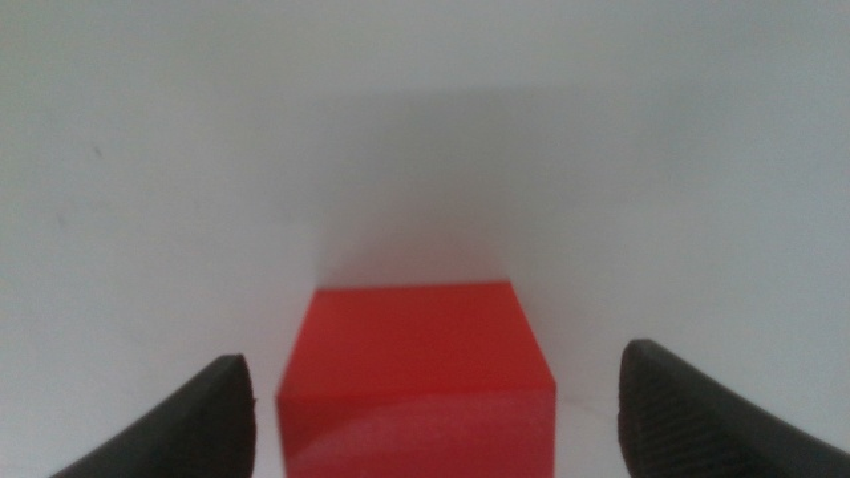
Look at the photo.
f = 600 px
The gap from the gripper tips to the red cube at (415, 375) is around 9 mm.
